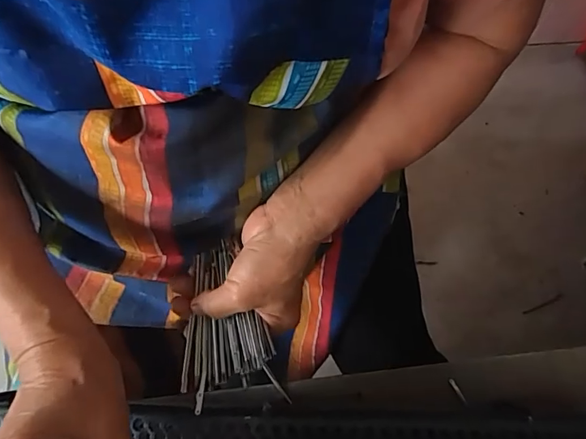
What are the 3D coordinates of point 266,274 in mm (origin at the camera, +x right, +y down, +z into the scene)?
(-18, 38, 301)

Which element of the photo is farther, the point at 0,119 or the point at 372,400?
the point at 372,400

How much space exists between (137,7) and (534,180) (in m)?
1.051

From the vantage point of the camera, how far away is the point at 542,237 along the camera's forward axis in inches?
38.00

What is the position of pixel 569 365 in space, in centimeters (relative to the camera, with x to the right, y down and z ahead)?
(27.2, 14.4, 40.5)

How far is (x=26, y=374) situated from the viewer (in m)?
0.273

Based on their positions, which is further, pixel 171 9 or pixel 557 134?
pixel 557 134

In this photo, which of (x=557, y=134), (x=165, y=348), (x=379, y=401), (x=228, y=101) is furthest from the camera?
(x=557, y=134)

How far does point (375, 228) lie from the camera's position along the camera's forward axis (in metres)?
0.440

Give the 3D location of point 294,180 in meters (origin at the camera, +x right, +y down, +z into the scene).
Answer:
(0.002, -0.029, 0.325)

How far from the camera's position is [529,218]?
0.974 m

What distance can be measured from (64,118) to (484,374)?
0.418 m

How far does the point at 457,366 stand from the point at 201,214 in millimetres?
295

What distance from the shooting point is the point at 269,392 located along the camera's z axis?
1.356 feet

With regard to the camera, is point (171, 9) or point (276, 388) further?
point (276, 388)

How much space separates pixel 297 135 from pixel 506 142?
0.885 m

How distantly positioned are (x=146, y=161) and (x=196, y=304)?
12.1 cm

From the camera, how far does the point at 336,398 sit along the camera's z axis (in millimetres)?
412

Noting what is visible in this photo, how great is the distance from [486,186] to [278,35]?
3.034 ft

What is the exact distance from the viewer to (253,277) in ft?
0.992

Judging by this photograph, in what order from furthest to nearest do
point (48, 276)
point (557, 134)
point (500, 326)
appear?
point (557, 134) → point (500, 326) → point (48, 276)

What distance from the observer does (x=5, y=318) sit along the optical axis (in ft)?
0.941

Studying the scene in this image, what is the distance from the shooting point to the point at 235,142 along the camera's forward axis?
0.918 feet
